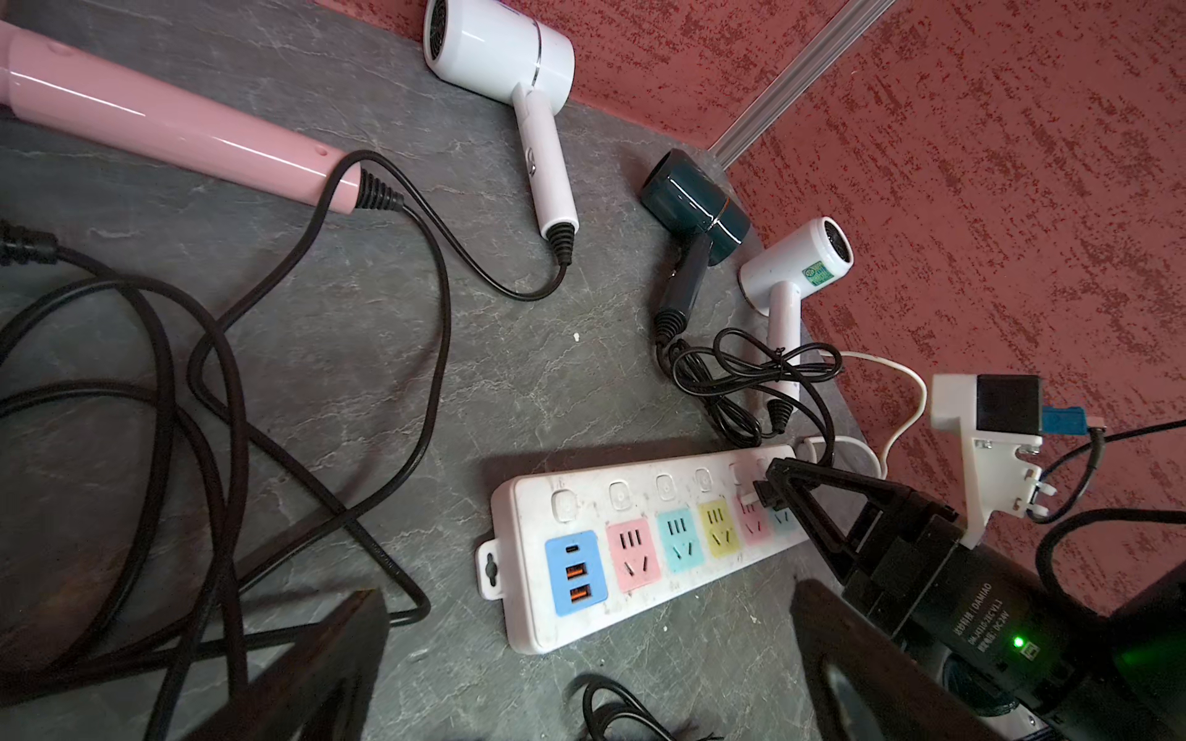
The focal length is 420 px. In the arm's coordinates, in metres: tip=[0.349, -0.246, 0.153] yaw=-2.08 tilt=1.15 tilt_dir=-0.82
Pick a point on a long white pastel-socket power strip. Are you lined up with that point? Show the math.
Long white pastel-socket power strip: at (611, 538)
Spot straight below the gripper: (413, 631)
Offset right in the picture ≈ 0.093 m
Offset up in the picture ≈ 0.044 m
Picture right, in the arm's axes = (cos(yaw), sin(yaw)) = (cos(-2.08), sin(-2.08)) = (-0.487, -0.873)
Picture up, in the arm's axes = (-sin(yaw), cos(yaw)) = (0.873, -0.487)
Move = offset right × picture right + offset up × picture up = 0.093 × (-0.487, -0.873) + 0.044 × (0.873, -0.487) = (-0.007, -0.103) m
Goal = tip + move = (0.349, -0.246) + (-0.007, -0.103) = (0.342, -0.349) m
Distance to move = √((-0.007)² + (-0.103)²) = 0.103 m
Lined up (within 0.02 m)? 0.103 ≥ 0.02, so no
